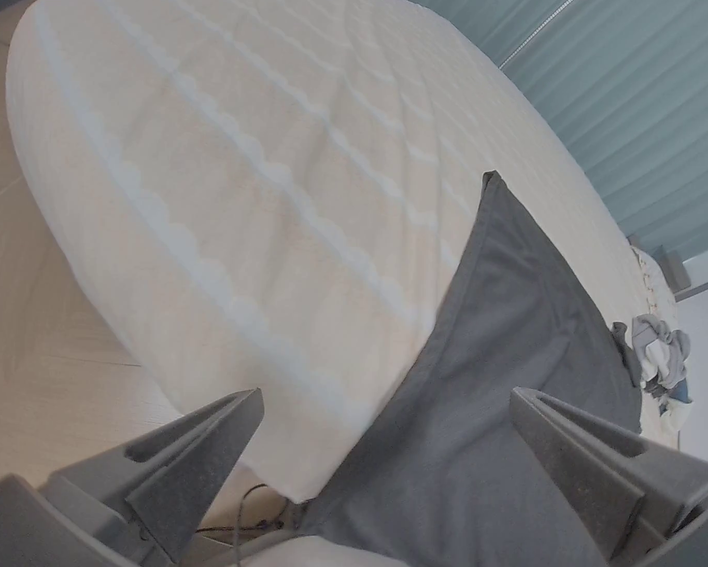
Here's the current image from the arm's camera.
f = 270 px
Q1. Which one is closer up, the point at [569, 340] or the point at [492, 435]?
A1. the point at [492, 435]

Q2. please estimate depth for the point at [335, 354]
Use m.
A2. approximately 0.153 m

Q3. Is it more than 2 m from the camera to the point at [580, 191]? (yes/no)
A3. no

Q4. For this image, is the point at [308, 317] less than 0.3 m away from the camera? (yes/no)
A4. yes

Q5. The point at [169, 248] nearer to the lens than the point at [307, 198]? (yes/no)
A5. yes

